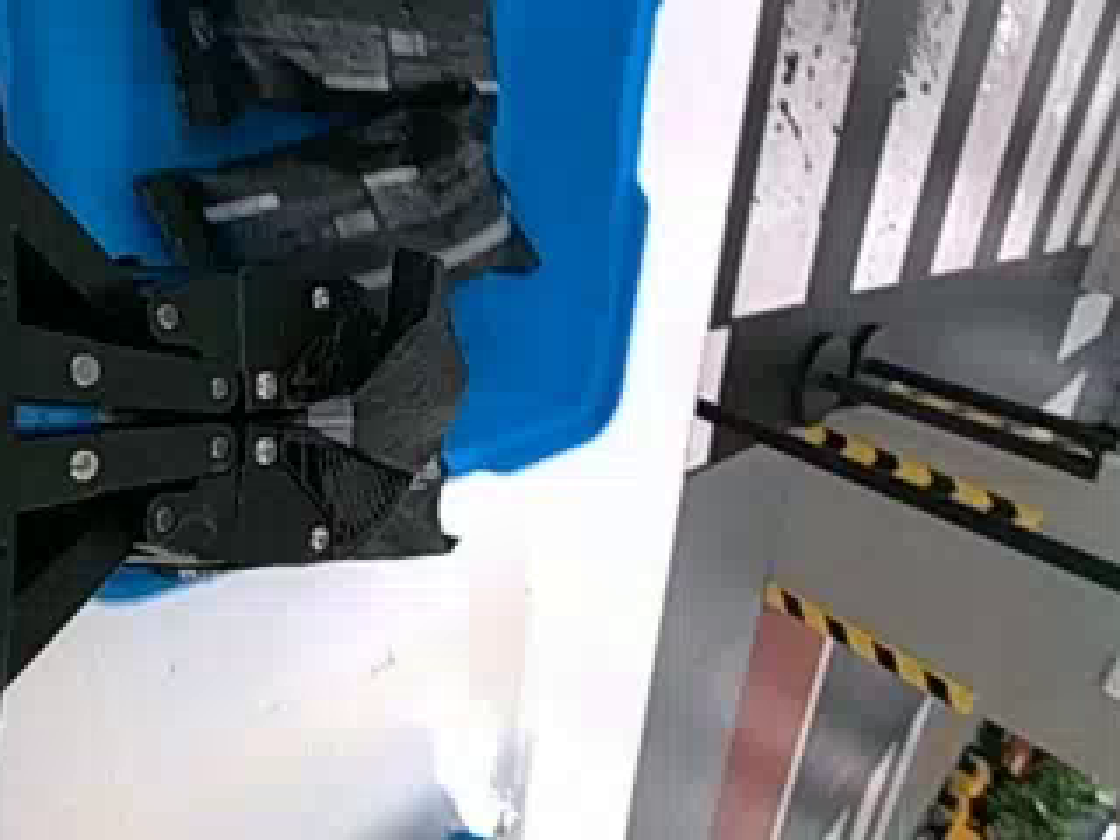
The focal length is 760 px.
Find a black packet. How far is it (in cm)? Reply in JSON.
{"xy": [281, 54], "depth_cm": 24.6}
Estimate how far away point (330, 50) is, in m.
0.256
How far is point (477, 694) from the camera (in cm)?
49.2
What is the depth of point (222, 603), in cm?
33.0
